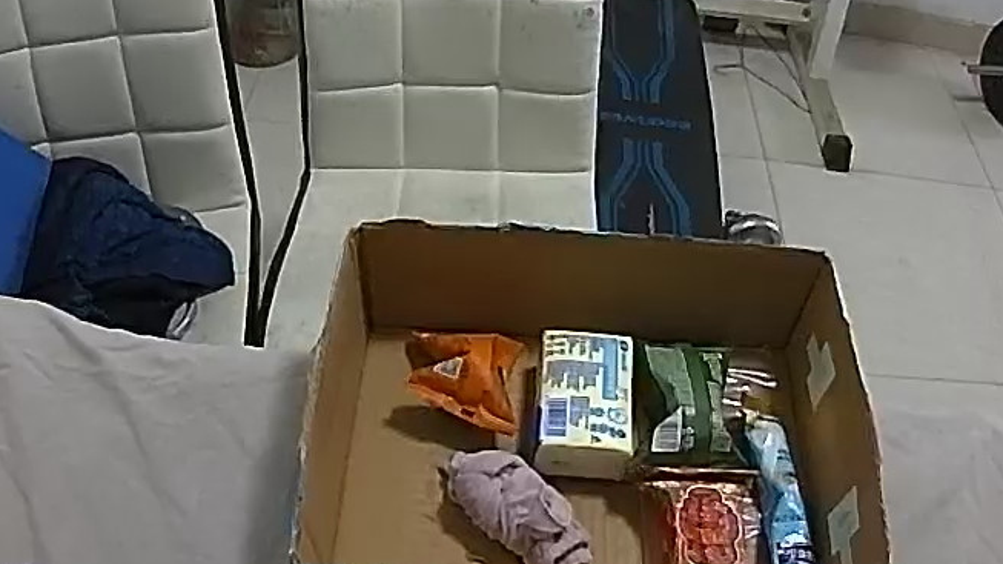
From the blue-capped bottle @ x=781, y=521, the spot where the green packet @ x=681, y=401 is lies, in the camera's frame, 6 cm to the left, 8 cm up and 3 cm forward.
The green packet @ x=681, y=401, as compared with the orange packet @ x=466, y=368, is found further to the right in the image.
Since the white-blue carton @ x=585, y=404 won't move, the blue-capped bottle @ x=781, y=521 must go to the left in the image to meet it.
compared to the orange packet @ x=466, y=368, the red snack packet @ x=698, y=529 is more to the right in this shot.
Considering only the image's vertical axis, the way the green packet @ x=681, y=401 lies from the red snack packet @ x=698, y=529 is up.
The way the red snack packet @ x=698, y=529 must go, vertically in the frame, to land at the white-blue carton @ x=585, y=404 is up.
In image terms, the vertical direction the orange packet @ x=466, y=368 must move to reach the blue-capped bottle @ x=781, y=521 is down.
